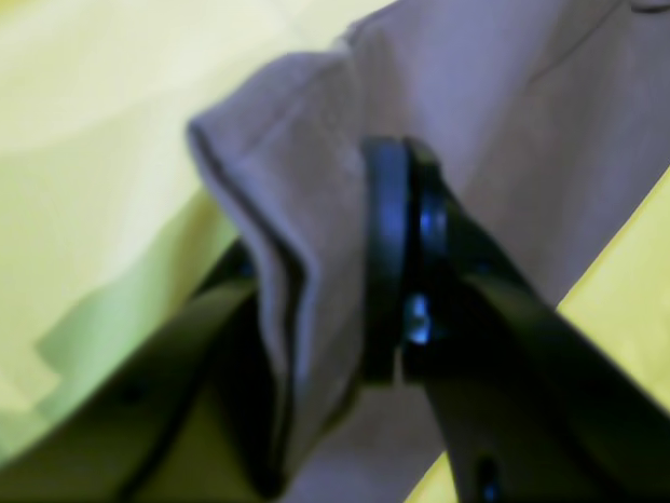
Input: How far is the T-shirt at pixel (528, 70) from me, looking through this camera in mm?
Output: ~298 mm
Input: Which of pixel (387, 304) or pixel (133, 250) is the shorter distance from the camera?
Output: Pixel (387, 304)
Input: Estimate how far from the lens pixel (145, 133) is. Report lengths in mm.
Output: ~218 mm
Input: Estimate the distance that separates pixel (133, 250) and the T-shirt at pixel (528, 70). Report lengths in mm.
Output: ~215 mm
Input: Report the depth value at pixel (612, 254). Report lengths in mm.
Output: ~313 mm
